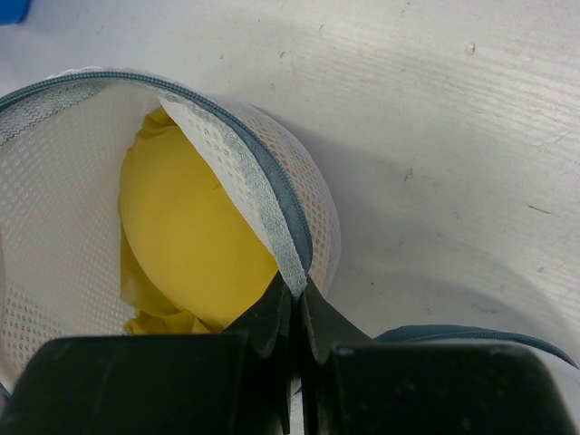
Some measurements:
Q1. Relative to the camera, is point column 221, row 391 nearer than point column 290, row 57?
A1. yep

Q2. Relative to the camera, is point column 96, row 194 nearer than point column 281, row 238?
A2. nope

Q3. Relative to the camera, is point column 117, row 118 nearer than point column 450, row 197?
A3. yep

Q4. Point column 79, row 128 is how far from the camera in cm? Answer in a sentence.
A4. The picture puts point column 79, row 128 at a depth of 14.6 cm.

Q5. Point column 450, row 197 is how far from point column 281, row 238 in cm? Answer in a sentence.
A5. Point column 450, row 197 lies at a distance from point column 281, row 238 of about 10.7 cm.

